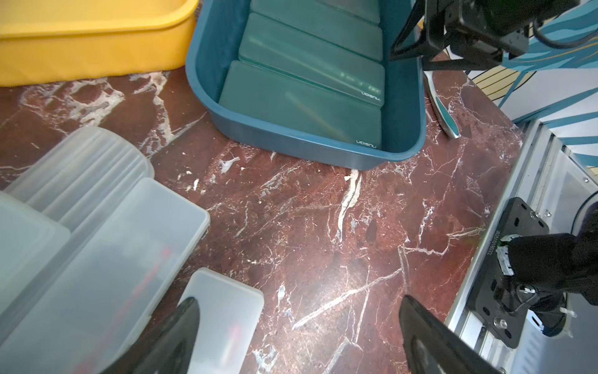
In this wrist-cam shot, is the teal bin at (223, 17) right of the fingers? No.
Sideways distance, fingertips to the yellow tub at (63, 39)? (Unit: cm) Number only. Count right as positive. -19.0
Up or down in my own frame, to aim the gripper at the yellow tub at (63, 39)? up
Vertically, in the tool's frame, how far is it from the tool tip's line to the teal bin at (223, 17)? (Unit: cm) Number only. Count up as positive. 13.9
